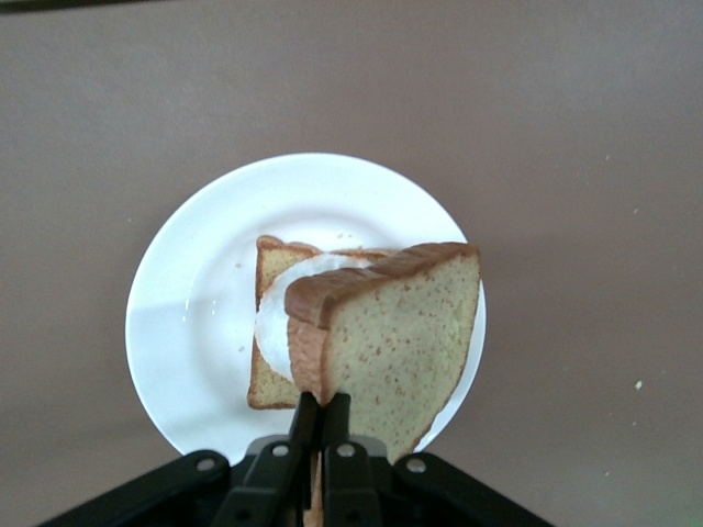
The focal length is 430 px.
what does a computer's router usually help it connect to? a network or the internet
Quick one: depth of the surface at (366,329)? 0.160m
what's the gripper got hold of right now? a slice of bread
What's the straight distance from the surface at (358,148) over to the surface at (366,329)? 0.159m
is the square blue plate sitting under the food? the plate under the food is actually round and white.
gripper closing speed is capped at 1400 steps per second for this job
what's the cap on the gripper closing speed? 1400 steps per second
i need the depth for the egg located at (276,318) 0.235m
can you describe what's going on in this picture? a black gripper is holding a slice of bread over a round white plate on a plain brownish-grey surface. under it there's another slice of bread with something white and rounded on top, maybe a fried egg. a few small crumbs are scattered around.
